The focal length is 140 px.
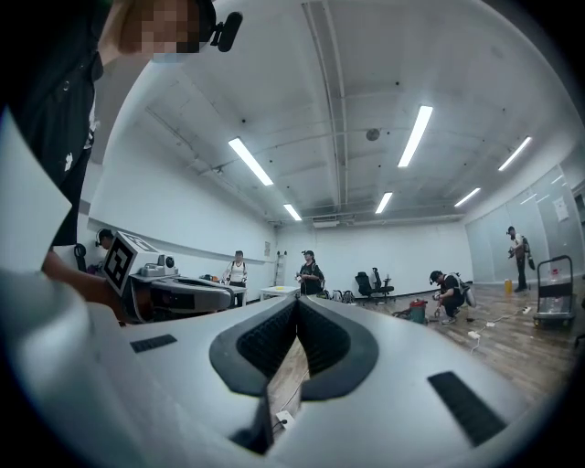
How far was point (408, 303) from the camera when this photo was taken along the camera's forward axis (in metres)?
3.228

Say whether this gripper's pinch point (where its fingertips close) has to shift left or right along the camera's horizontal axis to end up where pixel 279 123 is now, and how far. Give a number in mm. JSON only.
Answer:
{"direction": "left", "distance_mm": 297}

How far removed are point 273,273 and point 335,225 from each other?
128.16 inches

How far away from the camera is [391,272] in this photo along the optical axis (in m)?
4.379

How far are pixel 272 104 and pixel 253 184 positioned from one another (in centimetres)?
214.3

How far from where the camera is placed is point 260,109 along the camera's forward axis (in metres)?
1.725

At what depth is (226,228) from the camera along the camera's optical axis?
3.459 metres

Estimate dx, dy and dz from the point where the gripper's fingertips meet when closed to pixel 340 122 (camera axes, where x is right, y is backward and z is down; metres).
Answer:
(0.753, -1.862, -1.896)

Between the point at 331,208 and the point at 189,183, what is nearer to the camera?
the point at 189,183

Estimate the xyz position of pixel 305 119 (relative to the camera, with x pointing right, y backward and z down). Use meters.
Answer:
(0.144, -1.943, -1.830)

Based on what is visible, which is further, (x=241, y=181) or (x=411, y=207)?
(x=411, y=207)

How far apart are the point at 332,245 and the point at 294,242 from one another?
1.572 meters

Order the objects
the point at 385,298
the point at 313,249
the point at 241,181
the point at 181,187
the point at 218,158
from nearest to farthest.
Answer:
the point at 181,187 → the point at 218,158 → the point at 241,181 → the point at 385,298 → the point at 313,249

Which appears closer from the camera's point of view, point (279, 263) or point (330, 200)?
point (330, 200)

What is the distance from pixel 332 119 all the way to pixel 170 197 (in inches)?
124.94

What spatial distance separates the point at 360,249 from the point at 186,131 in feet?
19.777

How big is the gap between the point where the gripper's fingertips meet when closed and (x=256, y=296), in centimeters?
515.1

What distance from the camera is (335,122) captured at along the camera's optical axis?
6.479 feet

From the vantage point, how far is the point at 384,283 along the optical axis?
14.333 ft

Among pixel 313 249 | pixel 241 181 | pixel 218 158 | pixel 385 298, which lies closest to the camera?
pixel 218 158

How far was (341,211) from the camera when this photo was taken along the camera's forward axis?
5022mm

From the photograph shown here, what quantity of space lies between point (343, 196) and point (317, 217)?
3.708 feet

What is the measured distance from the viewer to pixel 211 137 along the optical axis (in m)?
2.062

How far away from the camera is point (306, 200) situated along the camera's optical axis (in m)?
4.629

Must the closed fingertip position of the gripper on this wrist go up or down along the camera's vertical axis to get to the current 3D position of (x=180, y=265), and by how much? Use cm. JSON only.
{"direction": "down", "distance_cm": 67.1}

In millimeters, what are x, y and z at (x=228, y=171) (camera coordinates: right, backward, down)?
(-1642, -2948, -1374)

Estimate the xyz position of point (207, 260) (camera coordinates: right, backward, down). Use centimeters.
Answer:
(-208.8, -286.5, 75.0)
